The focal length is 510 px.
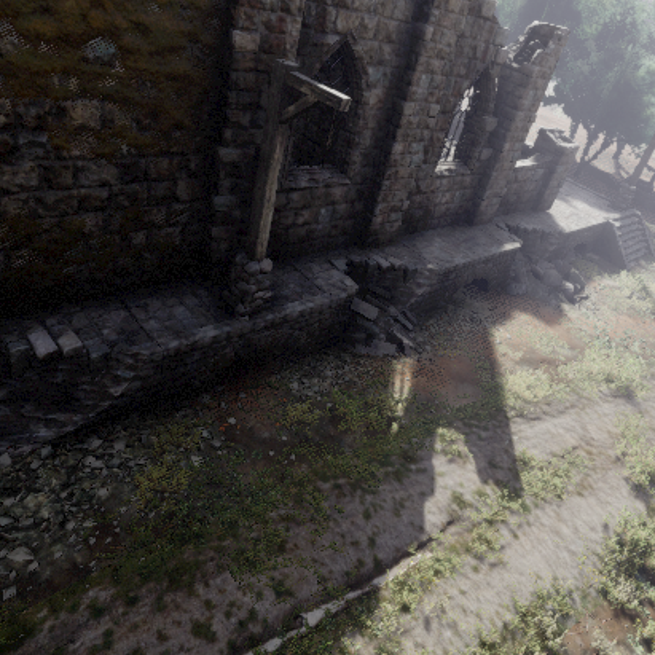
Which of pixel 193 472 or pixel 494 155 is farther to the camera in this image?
pixel 494 155

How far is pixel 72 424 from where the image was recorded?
884 centimetres

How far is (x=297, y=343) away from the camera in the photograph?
11.4 meters

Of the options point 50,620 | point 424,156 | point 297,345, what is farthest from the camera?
point 424,156

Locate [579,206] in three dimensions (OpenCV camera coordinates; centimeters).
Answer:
(1167, -564, 2227)

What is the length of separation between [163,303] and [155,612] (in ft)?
17.3

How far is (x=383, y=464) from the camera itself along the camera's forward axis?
9756 millimetres

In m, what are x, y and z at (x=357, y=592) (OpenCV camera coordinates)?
(0.48, 3.83, 7.80)

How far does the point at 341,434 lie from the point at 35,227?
6407 mm

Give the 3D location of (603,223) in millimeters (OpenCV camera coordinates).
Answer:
(12021, -4538, 20932)

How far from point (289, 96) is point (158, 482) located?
647 centimetres

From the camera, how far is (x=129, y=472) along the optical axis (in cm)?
854

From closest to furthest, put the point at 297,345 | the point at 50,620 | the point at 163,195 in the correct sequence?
the point at 50,620 < the point at 163,195 < the point at 297,345

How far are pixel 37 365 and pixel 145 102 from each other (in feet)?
15.1

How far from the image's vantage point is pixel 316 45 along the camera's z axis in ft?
31.2

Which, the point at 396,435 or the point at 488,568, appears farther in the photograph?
the point at 396,435

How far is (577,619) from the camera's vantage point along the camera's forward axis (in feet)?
26.9

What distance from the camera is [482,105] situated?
14395 millimetres

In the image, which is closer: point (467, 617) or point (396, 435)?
point (467, 617)

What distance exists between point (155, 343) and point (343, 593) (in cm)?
498

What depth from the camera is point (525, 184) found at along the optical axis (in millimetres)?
18524

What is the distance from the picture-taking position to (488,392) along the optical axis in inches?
489

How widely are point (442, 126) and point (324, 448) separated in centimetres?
910
